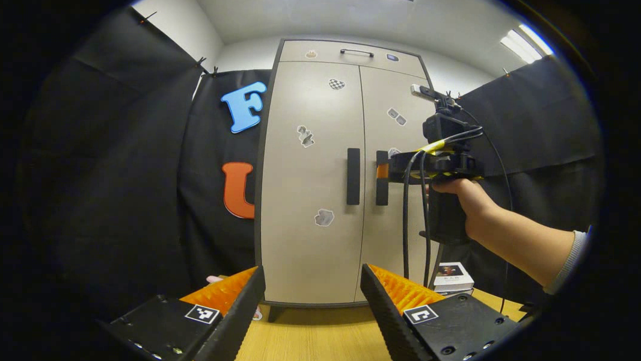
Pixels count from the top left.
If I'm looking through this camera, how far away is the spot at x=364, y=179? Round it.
roughly 43 centimeters
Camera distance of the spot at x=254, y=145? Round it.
roughly 85 centimeters
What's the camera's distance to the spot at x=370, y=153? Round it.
roughly 43 centimeters
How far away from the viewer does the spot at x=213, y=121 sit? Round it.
roughly 81 centimeters
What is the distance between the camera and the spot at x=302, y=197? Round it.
roughly 42 centimeters
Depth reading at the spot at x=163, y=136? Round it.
roughly 57 centimeters
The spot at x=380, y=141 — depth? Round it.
roughly 44 centimeters
